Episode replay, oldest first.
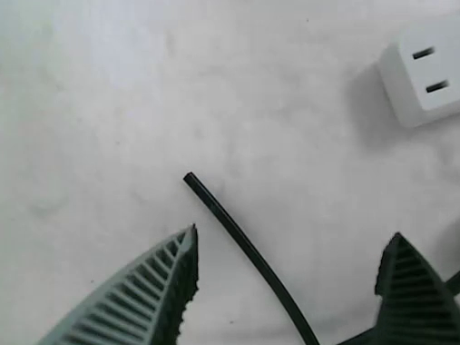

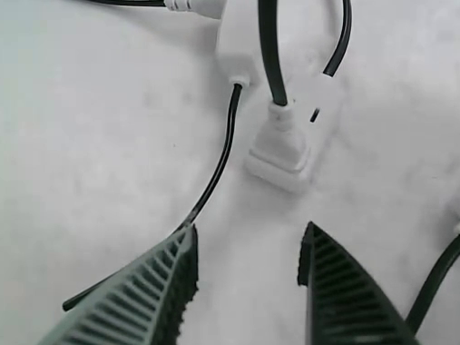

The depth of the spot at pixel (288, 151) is one hundred seventy millimetres.
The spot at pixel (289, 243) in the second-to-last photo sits one hundred fifty-six millimetres from the camera.
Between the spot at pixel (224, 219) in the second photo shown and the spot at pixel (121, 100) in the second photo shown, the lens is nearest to the spot at pixel (224, 219) in the second photo shown.
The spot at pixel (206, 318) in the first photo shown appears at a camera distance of one hundred fifty-two millimetres.
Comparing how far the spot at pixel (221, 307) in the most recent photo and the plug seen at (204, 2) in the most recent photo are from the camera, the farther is the plug seen at (204, 2) in the most recent photo.
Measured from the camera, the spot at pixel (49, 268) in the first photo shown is one hundred fifty-nine millimetres away.
